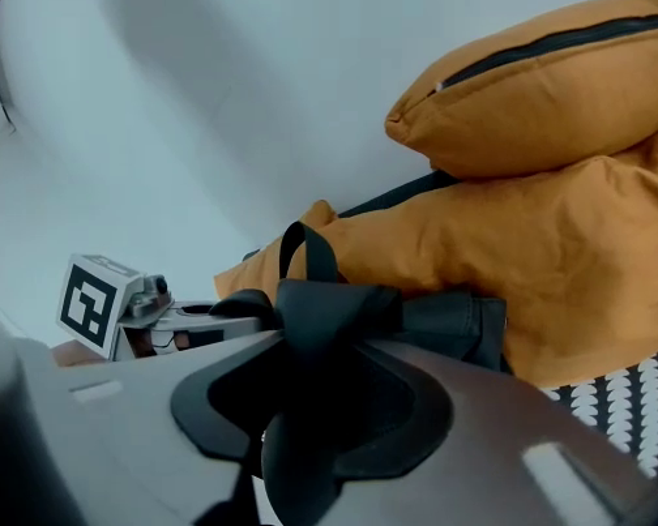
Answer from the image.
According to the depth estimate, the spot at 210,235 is 614 millimeters from the camera.
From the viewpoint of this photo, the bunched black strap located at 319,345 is 90 millimeters away.
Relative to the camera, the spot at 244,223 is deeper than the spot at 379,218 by 310 millimeters.
